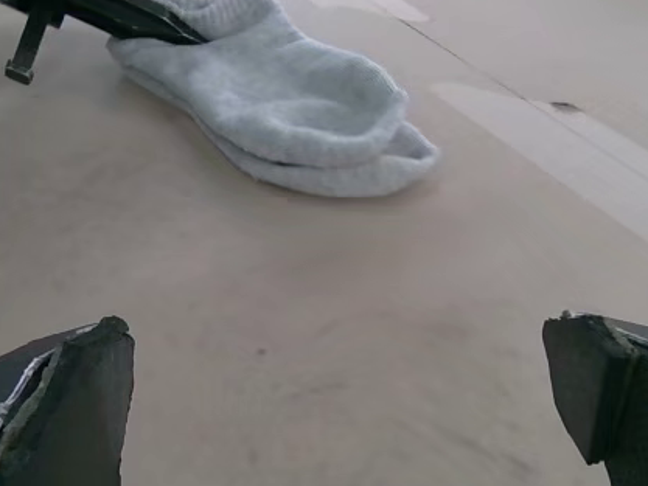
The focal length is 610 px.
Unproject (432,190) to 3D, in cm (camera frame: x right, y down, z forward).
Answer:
(4.4, -2.1, 25.4)

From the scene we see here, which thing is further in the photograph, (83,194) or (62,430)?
(83,194)

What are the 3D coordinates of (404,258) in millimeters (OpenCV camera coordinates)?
(28, 6, 220)

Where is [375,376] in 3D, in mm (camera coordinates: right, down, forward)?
(15, 40, 180)

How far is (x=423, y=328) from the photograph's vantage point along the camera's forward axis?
19.6 cm

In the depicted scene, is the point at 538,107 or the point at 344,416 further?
the point at 538,107

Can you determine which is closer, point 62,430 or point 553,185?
point 62,430

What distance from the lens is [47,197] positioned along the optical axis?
23.0 centimetres

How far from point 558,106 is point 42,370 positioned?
1.001 feet

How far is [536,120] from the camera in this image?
308mm

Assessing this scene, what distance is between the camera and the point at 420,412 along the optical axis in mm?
173

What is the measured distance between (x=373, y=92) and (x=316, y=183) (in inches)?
2.27

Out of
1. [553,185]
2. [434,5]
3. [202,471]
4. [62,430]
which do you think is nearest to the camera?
[62,430]

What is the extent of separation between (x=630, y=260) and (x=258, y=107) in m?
0.16

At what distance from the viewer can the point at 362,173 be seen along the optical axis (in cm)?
24.8

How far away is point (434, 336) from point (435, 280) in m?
0.03

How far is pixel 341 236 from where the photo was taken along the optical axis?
0.743 ft

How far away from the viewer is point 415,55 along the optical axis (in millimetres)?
354

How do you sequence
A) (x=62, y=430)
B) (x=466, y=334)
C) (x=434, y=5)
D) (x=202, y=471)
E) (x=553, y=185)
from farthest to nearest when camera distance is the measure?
(x=434, y=5), (x=553, y=185), (x=466, y=334), (x=202, y=471), (x=62, y=430)

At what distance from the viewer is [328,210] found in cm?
23.8

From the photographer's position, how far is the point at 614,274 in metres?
0.23

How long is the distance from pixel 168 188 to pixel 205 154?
28 mm

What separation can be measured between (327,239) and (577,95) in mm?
188
